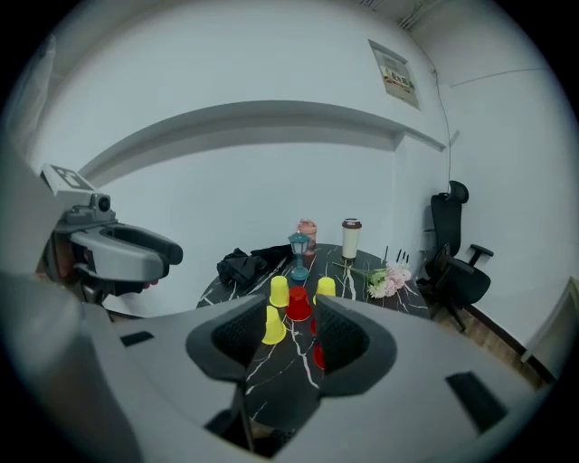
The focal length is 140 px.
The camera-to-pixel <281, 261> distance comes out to 65.3 centimetres.
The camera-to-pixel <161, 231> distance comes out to 68.4 centimetres.
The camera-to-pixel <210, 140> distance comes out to 60.2 centimetres.
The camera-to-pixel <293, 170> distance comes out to 73.1 centimetres.
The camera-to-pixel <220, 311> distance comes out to 6.0 centimetres.
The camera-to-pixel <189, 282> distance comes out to 81.2 centimetres.
